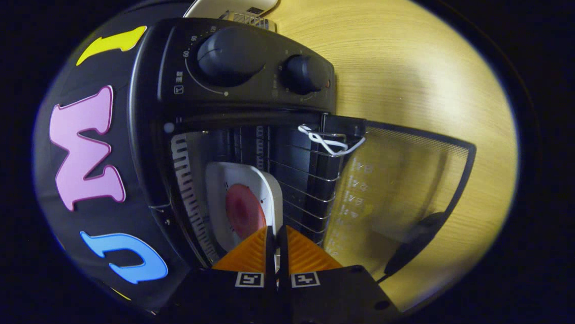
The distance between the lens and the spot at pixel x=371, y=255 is 7.5 inches.
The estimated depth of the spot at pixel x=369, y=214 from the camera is 7.2 inches.
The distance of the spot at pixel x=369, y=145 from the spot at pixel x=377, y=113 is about 1.7 inches.
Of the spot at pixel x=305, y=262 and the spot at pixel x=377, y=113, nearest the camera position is the spot at pixel x=305, y=262.
